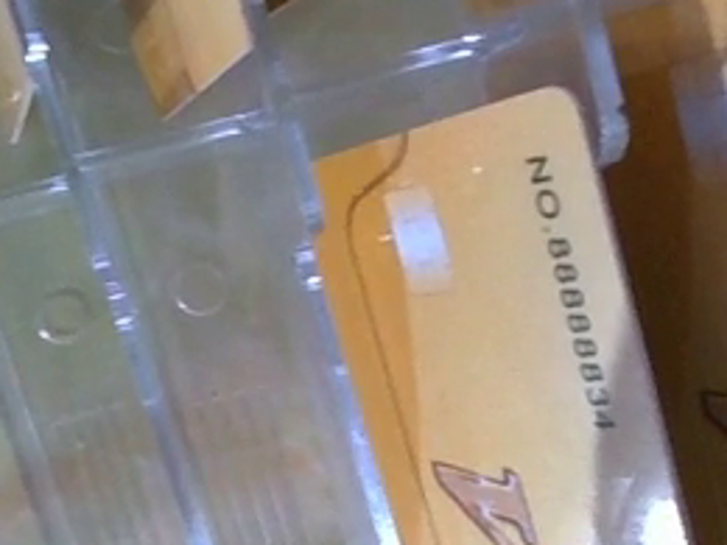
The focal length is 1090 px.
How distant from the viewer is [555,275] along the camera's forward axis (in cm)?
9.4

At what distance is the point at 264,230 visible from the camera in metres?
0.18

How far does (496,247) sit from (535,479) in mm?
23

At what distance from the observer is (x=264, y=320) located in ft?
0.59

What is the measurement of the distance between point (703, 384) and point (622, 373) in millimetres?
15

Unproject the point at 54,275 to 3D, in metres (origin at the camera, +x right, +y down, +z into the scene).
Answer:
(-0.047, 0.001, 0.179)

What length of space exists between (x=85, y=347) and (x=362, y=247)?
7.8cm

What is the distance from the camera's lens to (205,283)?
7.08 inches

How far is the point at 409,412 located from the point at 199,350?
0.07 m

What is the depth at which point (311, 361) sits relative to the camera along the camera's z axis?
0.18 m

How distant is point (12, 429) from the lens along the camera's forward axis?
0.595 feet

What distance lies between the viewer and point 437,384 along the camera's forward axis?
0.373 feet

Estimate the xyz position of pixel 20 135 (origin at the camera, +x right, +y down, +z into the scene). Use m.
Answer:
(-0.051, -0.021, 0.177)

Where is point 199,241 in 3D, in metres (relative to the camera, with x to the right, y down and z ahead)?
(-0.025, -0.005, 0.179)

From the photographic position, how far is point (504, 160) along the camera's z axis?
0.10m

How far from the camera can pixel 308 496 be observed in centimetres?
18.3
